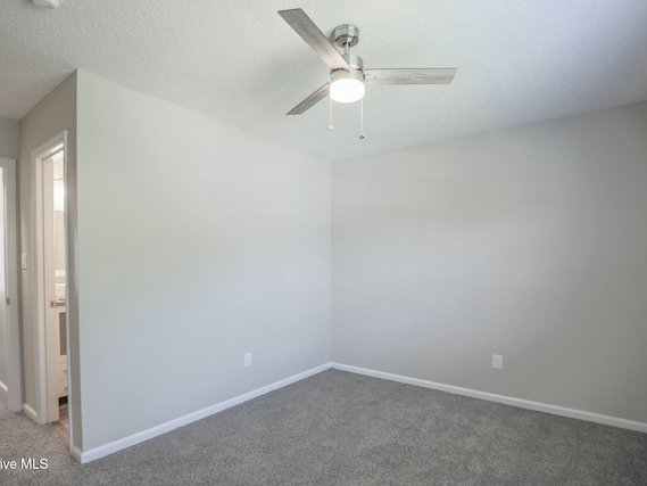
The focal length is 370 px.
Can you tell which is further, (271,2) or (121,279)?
(121,279)

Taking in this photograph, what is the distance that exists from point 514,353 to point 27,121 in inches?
168

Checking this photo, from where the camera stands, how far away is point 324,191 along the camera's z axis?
13.8 ft

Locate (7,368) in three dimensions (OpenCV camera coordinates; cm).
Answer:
(-262, 103, 297)

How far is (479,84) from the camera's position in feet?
7.85

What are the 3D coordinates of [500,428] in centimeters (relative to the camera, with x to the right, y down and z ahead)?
(126, 132, 271)

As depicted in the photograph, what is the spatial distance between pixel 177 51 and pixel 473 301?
2.96 meters

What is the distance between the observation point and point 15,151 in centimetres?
288

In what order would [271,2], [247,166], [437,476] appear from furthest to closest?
[247,166] → [437,476] → [271,2]

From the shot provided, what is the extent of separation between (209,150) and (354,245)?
186 centimetres

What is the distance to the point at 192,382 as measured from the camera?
2.76 meters

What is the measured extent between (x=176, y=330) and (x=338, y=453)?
4.53 feet

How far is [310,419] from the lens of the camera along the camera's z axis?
282 cm

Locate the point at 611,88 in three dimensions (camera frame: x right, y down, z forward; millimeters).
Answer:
(1852, -998, 2485)

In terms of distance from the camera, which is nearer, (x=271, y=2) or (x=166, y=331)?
(x=271, y=2)

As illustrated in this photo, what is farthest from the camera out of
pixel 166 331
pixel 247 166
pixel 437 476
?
pixel 247 166

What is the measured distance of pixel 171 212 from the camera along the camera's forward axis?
264cm

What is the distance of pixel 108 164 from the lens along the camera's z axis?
2286 mm

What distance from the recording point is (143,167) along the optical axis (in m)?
2.48

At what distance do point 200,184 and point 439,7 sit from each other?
6.48 ft

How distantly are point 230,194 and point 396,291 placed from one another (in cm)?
189

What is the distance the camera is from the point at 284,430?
263 cm

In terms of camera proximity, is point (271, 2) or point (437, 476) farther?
point (437, 476)
